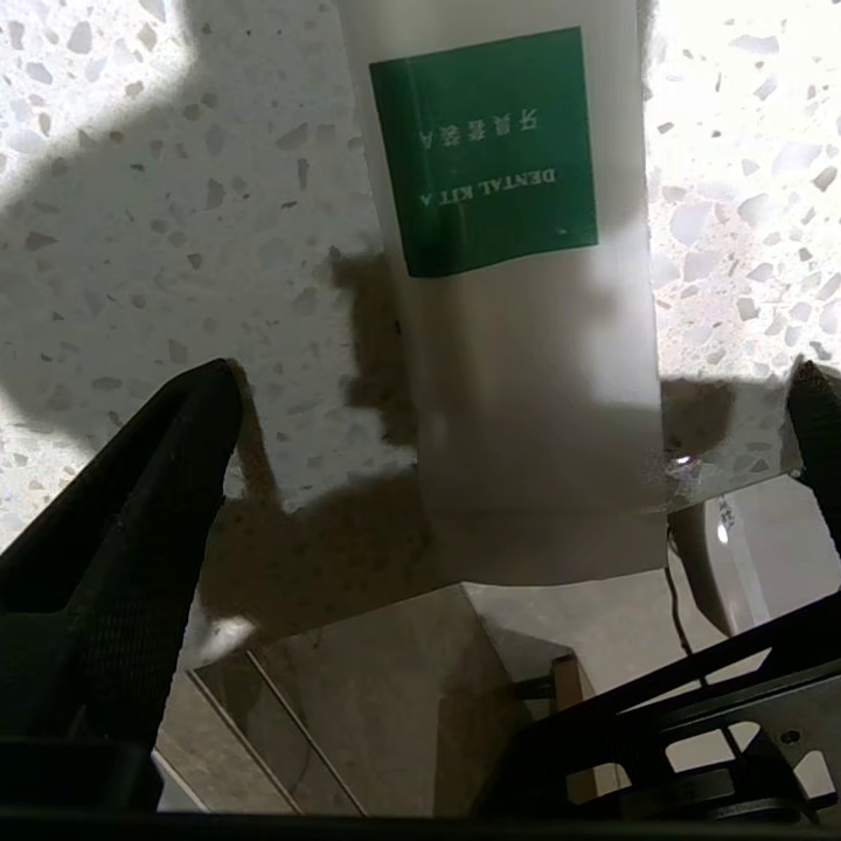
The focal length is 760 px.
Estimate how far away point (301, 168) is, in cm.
11.2
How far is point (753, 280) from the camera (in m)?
0.118
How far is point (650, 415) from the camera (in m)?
0.125
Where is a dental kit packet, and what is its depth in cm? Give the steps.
Location: (514, 291)
Endpoints: (398, 294), (650, 280)
Size in the image = √((650 - 398)² + (294 - 280)²) = 252 px
Real size ≈ 3.8 cm
Distance = focal length · real size / size in the image = 760 · 3.8 / 252 = 11.5 cm
